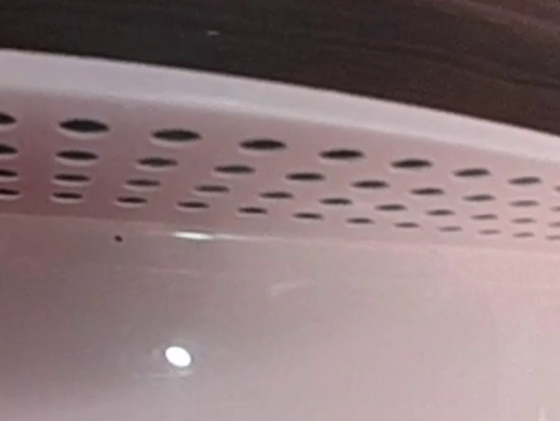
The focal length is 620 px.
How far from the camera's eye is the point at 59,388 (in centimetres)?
14.6

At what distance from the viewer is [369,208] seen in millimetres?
150

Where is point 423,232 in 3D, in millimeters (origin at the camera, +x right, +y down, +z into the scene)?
(42, 6, 176)

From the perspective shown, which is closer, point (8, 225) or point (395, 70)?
point (8, 225)

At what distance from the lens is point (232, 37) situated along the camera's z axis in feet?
0.602

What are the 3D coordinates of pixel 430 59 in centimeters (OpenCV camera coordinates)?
(5.4, -5.4, 21.3)

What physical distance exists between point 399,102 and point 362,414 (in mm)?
102

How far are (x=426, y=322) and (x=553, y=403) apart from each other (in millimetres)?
68

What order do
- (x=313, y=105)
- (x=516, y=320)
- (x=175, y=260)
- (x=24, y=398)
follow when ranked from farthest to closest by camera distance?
(x=516, y=320) → (x=175, y=260) → (x=24, y=398) → (x=313, y=105)

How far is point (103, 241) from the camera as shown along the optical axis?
15.6 centimetres

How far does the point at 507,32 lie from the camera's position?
23.2 centimetres

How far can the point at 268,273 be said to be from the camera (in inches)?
6.79

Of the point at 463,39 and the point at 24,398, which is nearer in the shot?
the point at 24,398

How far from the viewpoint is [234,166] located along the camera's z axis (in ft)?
0.390

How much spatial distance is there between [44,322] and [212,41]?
0.094 metres

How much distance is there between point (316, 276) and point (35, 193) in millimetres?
83

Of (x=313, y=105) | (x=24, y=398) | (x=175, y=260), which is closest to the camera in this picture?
(x=313, y=105)

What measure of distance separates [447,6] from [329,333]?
131mm

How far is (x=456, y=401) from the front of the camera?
191 mm

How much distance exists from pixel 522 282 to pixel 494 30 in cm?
9.9

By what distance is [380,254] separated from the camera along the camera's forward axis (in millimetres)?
187

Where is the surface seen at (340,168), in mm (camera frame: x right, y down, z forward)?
(12, -8, 121)
